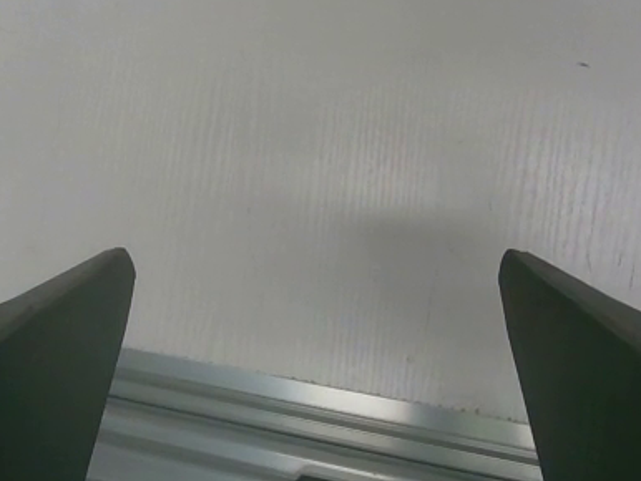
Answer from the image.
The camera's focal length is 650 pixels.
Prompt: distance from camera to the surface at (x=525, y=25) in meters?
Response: 0.314 m.

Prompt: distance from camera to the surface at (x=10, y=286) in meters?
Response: 0.385 m.

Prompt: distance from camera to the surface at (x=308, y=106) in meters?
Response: 0.339 m.

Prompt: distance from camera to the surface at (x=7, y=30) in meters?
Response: 0.371 m.

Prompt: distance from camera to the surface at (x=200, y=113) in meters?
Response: 0.351 m.

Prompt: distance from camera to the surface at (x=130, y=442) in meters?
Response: 0.378 m.

